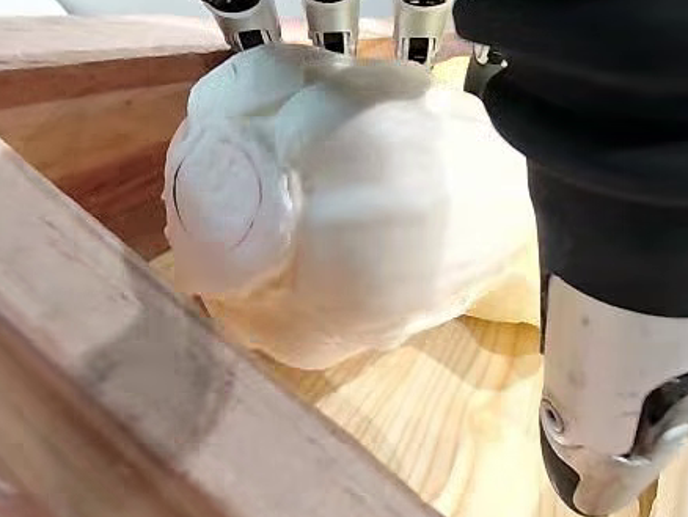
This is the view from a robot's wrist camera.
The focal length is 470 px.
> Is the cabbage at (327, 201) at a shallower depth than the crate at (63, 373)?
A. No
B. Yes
A. No
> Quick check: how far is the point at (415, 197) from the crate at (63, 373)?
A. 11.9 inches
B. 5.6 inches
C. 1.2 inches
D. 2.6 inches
D. 2.6 inches
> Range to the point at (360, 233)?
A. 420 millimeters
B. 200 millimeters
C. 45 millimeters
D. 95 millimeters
D. 95 millimeters
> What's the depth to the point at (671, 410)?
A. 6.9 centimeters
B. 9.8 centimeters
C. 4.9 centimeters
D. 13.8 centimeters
A. 6.9 centimeters
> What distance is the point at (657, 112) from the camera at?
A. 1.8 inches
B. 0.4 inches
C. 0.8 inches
A. 1.8 inches
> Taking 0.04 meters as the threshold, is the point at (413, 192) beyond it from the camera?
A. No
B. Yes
B. Yes
